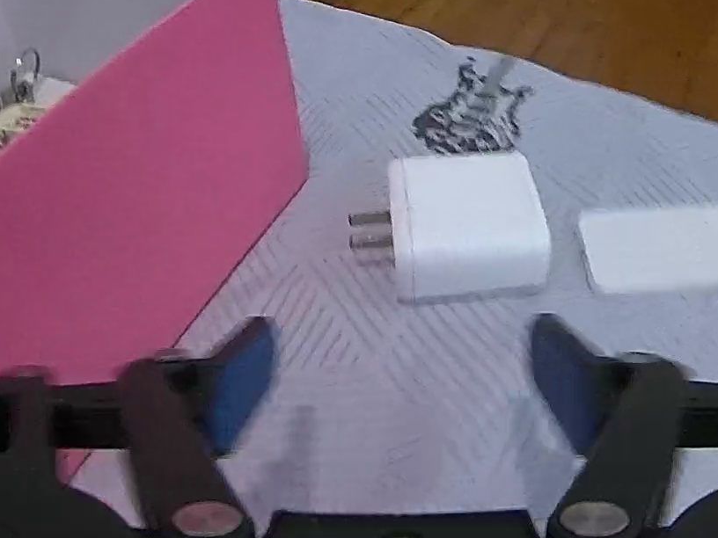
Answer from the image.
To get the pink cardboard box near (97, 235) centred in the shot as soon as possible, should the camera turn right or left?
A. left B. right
A
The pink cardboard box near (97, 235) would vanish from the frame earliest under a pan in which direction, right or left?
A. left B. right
B
